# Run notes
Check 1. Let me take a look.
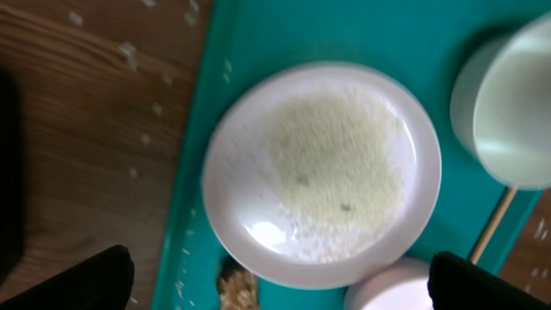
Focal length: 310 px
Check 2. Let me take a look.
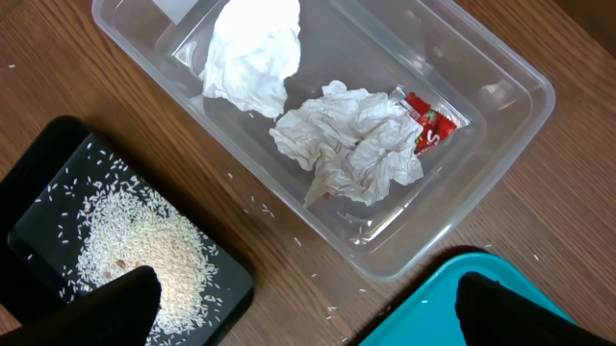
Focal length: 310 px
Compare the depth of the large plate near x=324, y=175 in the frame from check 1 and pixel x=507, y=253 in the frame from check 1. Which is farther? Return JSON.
{"result": "pixel x=507, y=253 in the frame from check 1"}
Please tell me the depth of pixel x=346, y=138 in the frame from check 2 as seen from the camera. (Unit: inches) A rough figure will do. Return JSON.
{"result_in": 11}
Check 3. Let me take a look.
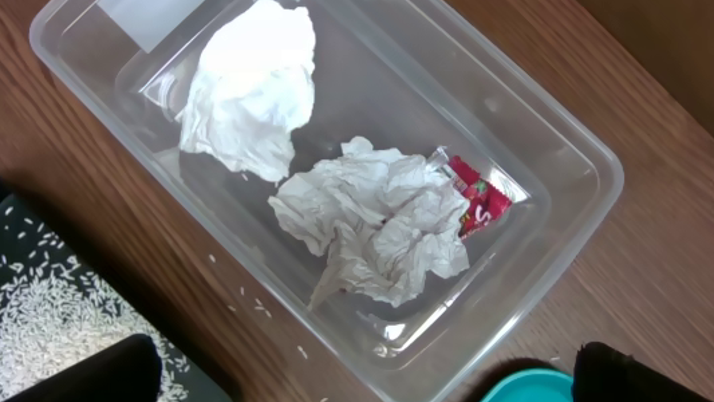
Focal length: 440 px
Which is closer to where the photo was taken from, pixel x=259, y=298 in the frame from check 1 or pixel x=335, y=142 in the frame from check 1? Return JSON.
{"result": "pixel x=335, y=142 in the frame from check 1"}
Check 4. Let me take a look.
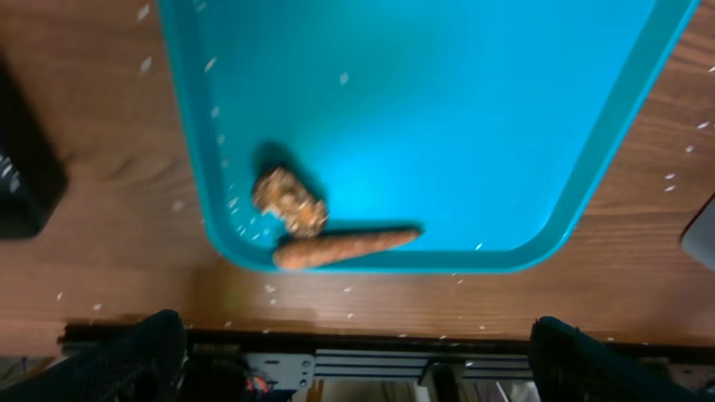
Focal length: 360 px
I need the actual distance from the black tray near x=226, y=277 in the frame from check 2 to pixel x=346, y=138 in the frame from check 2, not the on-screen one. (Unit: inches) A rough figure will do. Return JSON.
{"result_in": 7}
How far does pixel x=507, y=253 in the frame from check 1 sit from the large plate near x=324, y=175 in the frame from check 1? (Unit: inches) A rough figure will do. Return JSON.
{"result_in": 8}
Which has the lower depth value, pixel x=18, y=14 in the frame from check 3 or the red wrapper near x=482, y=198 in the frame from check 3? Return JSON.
{"result": "red wrapper near x=482, y=198 in the frame from check 3"}
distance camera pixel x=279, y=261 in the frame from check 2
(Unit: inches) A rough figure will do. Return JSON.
{"result_in": 13}
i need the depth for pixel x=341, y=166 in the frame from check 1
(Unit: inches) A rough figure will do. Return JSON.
{"result_in": 10}
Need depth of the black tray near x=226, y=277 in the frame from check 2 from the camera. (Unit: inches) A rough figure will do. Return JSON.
{"result_in": 13}
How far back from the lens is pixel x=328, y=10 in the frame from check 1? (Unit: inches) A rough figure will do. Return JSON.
{"result_in": 9}
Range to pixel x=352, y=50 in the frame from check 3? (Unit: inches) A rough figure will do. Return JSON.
{"result_in": 14}
